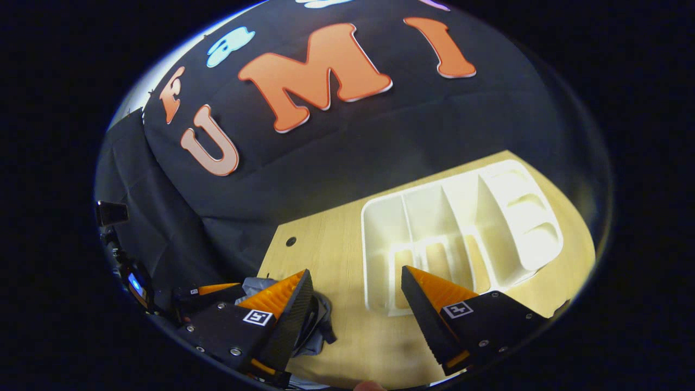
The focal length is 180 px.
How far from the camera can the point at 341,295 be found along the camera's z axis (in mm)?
389

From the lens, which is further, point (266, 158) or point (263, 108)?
point (266, 158)

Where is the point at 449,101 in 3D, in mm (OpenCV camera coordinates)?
(301, -333, 377)

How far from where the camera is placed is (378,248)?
35.4 cm

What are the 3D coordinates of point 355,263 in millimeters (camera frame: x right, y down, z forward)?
(19, 200, 458)

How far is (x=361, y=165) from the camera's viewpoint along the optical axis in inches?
22.59

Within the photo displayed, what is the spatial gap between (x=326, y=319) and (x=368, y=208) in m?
0.322

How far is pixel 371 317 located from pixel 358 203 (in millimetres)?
475

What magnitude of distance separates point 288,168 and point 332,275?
427 mm

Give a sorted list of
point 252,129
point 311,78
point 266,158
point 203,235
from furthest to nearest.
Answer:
point 203,235
point 266,158
point 252,129
point 311,78

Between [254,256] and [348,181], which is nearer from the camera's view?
[348,181]

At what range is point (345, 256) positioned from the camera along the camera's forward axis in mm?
497

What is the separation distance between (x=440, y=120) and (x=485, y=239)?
40.0 cm

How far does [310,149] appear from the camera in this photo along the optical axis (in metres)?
0.527

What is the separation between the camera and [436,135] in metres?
0.472

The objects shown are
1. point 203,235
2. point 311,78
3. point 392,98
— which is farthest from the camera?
point 203,235

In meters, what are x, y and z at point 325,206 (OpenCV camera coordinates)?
(-0.098, 0.028, 0.728)

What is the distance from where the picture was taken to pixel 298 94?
1.265 feet

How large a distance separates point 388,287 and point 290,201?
543mm

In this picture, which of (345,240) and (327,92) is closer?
(327,92)

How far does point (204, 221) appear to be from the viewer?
793 mm

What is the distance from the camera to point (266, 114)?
0.425 m
